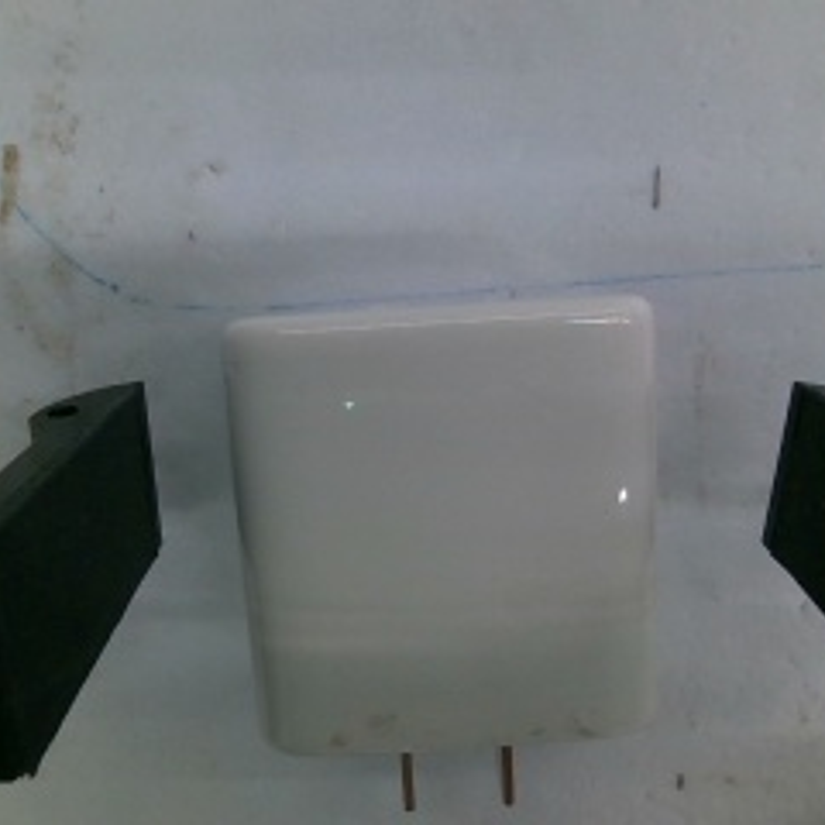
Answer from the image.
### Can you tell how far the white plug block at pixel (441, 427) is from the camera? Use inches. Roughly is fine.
3 inches

